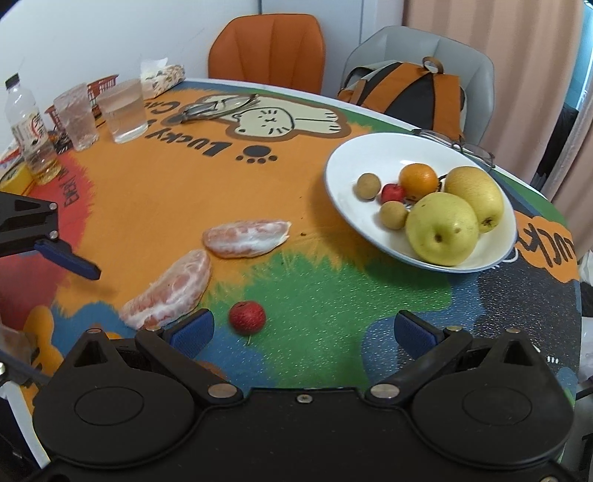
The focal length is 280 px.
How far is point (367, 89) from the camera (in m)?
0.625
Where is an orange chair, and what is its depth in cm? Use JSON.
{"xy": [270, 48], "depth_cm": 89.9}
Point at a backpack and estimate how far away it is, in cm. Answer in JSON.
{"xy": [407, 92], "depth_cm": 58.6}
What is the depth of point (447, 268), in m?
0.180
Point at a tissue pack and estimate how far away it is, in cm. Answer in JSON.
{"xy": [161, 74], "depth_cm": 52.4}
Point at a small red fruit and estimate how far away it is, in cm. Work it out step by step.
Position in the image: (247, 316)
Edges: (239, 301), (255, 333)
Size in the image = √((255 − 239)² + (333 − 301)²) = 36 px
True size ≈ 2.4 cm
Depth = focal length × true size ÷ size in the image = 280 × 2.4 ÷ 36 = 18.7 cm
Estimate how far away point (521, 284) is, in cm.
21.5
